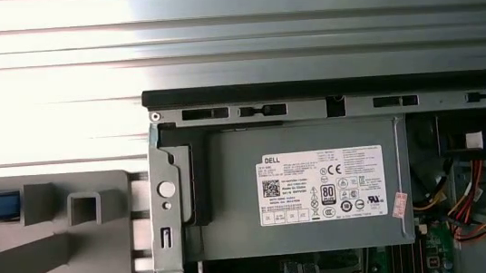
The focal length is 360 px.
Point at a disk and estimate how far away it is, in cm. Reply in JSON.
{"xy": [2, 204], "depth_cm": 30.5}
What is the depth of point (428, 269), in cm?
35.0
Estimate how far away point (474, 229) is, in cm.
34.4
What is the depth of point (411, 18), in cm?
38.7
